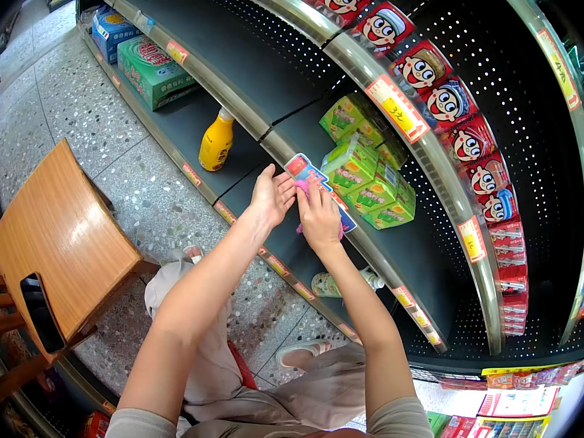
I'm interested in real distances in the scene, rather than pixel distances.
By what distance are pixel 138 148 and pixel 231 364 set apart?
877mm

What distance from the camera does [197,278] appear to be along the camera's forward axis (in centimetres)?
26.8

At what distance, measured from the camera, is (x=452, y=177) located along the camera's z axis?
0.857ft

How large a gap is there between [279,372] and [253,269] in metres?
0.470

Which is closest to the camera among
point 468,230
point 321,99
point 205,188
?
point 468,230

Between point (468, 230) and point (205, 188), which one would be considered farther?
point (205, 188)

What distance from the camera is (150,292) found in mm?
306

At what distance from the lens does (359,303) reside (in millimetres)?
380

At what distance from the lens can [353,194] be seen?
1.458 feet

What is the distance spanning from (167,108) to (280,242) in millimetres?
684

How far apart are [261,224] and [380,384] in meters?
0.307

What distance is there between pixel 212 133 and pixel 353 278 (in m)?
0.511

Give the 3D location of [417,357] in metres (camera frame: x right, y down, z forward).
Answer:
(0.518, 0.558, 0.679)

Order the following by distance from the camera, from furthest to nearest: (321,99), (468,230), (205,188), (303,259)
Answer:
(303,259) > (205,188) > (321,99) > (468,230)

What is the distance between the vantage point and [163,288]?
297mm

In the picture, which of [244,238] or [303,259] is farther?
[303,259]

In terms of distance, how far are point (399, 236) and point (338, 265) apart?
22.1cm

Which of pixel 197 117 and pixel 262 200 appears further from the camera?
pixel 197 117

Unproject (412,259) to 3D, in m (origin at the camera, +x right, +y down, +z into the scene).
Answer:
(0.337, 0.111, 0.554)

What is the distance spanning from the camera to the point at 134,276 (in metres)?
0.512

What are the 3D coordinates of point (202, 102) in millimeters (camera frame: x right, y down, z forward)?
(-352, -464, 753)

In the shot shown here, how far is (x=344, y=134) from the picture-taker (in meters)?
0.484

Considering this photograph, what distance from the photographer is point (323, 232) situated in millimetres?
421
